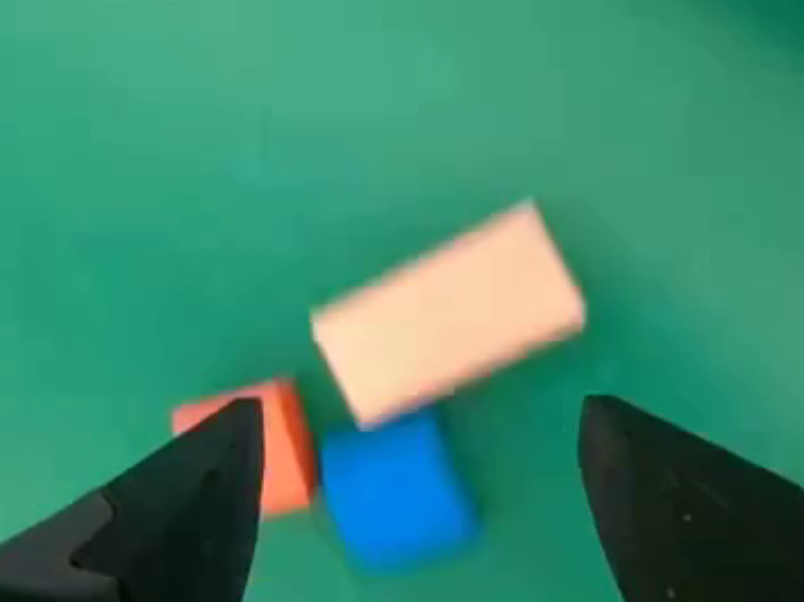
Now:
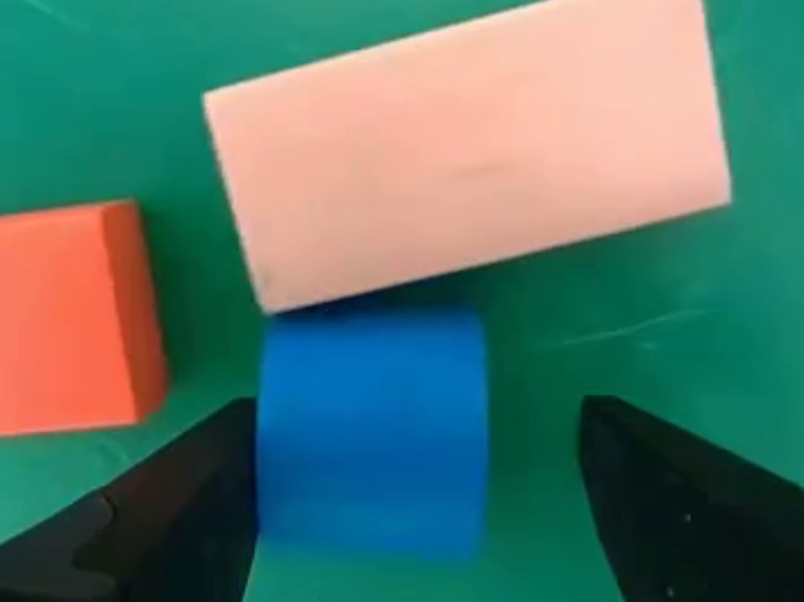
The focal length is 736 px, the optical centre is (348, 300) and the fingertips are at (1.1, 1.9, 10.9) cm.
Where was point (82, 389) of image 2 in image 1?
[278, 483]
